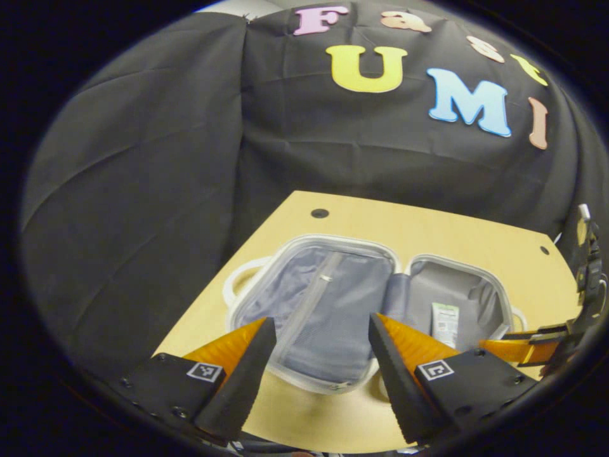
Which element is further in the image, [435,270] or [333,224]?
[333,224]

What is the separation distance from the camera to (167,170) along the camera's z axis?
0.678m

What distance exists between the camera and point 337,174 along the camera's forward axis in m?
0.961

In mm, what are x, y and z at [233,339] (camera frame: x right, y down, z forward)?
(-46, 76, 102)

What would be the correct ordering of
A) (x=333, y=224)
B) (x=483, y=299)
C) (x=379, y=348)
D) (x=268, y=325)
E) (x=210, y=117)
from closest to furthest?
(x=379, y=348), (x=268, y=325), (x=483, y=299), (x=333, y=224), (x=210, y=117)

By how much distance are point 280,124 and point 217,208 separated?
0.603 m

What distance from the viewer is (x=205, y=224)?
0.964m

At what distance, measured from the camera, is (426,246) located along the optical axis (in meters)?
0.507

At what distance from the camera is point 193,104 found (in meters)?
0.665

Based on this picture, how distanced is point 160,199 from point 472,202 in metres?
1.388

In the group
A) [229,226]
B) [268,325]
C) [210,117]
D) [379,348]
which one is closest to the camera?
[379,348]

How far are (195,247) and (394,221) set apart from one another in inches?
35.46

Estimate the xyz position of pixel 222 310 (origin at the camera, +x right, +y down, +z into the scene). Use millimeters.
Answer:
(-175, 191, 371)

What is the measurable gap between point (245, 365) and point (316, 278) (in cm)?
31.1

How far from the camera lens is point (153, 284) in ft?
2.171

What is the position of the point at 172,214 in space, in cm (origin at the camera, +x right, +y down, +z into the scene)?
(-57.8, -7.3, 75.3)

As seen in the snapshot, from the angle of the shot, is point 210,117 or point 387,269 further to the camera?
point 210,117

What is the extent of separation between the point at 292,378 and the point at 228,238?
1074mm

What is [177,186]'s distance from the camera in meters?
0.750

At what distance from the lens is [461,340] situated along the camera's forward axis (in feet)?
0.790

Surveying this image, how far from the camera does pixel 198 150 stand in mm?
799

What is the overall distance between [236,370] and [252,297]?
0.909ft

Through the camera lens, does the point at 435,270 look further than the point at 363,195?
No
